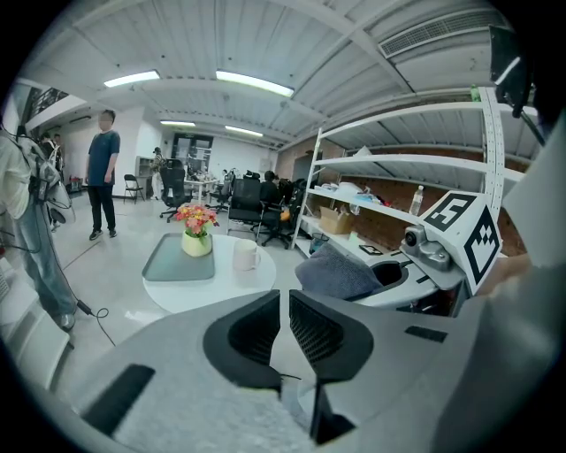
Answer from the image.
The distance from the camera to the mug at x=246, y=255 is 433 millimetres.
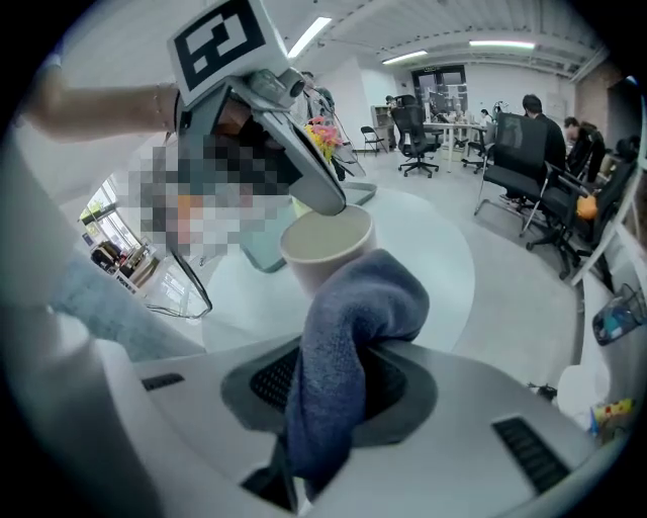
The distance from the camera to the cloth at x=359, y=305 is 79 millimetres.
